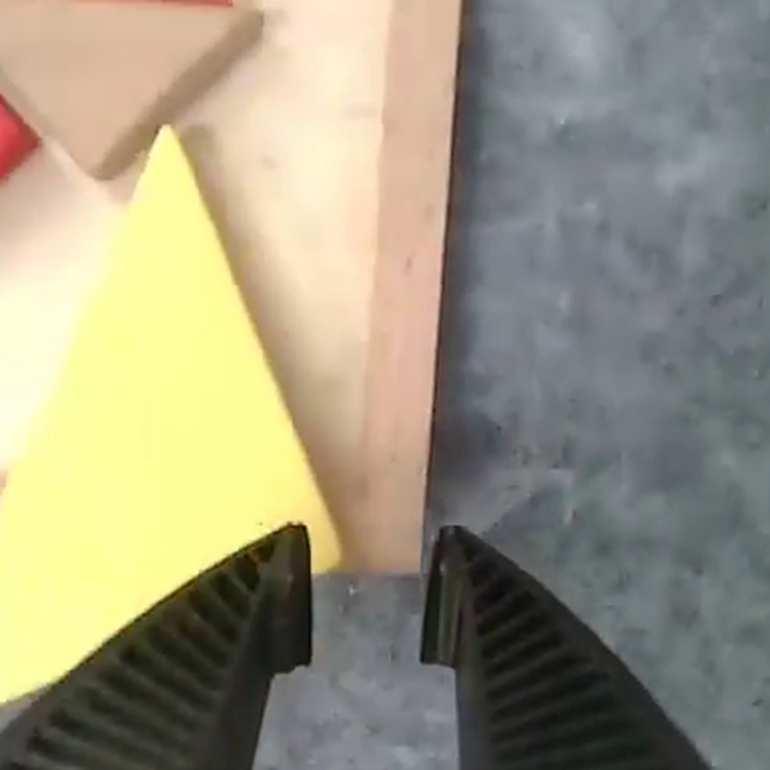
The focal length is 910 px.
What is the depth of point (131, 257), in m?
0.141
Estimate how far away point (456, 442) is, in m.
0.149
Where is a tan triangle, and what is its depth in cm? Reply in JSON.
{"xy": [99, 71], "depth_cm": 13.6}
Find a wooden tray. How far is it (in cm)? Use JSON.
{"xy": [321, 143], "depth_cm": 14.2}
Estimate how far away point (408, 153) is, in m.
0.136
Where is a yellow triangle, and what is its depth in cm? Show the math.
Position in the image: (161, 462)
Opposite edges: (32, 433), (333, 565)
Size in pixels = sqrt((333 - 32)^2 + (565 - 433)^2) = 329 px
Physical size: about 5.2 cm
Depth = focal length * physical size / size in pixels = 910 * 5.2 / 329 = 14.4 cm
